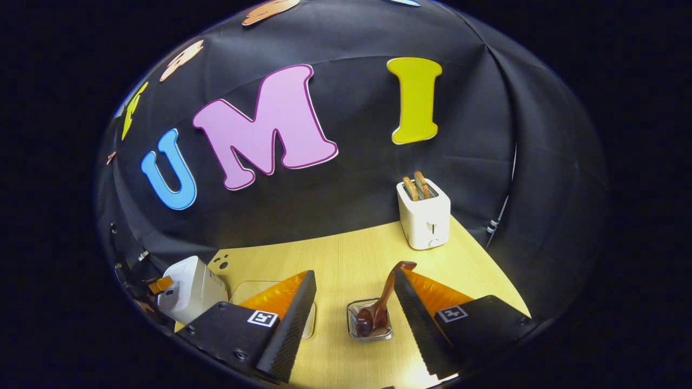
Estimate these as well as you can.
- camera to the pale wooden table at [334, 254] distance pls
Report lengths in cm.
- 54.8 cm
- Let me know the depth of the spot at [223, 229]. Report lengths in cm.
- 56.9 cm
- What's the camera depth reading for the spot at [332, 303], in cm?
- 36.1 cm
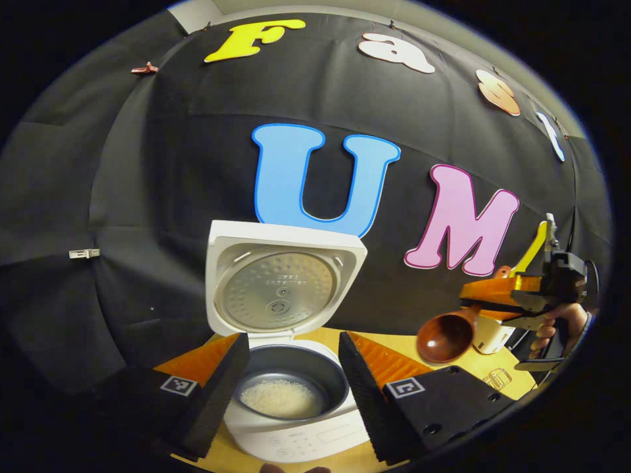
- camera to the spot at [127, 239] distance pls
Report lengths in cm.
- 43.6 cm
- Let me know the depth of the spot at [419, 161]. Report lengths in cm.
- 42.6 cm
- What's the camera depth reading for the rice cooker at [286, 394], in cm?
- 30.8 cm
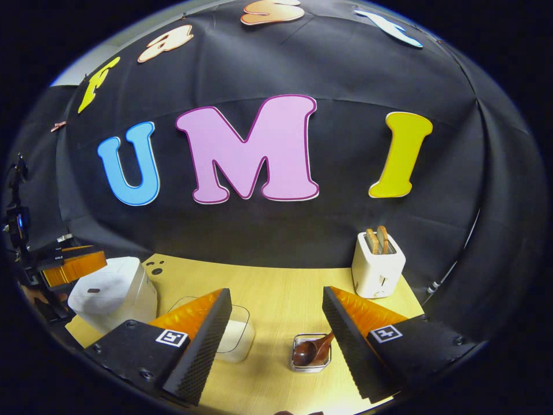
- camera to the spot at [330, 303] distance pls
Report lengths in cm.
- 11.6 cm
- Let me know the depth of the white toaster at [376, 266]. Report lengths in cm.
- 40.9 cm
- What's the camera depth reading for the wooden table at [274, 277], in cm?
- 61.7 cm
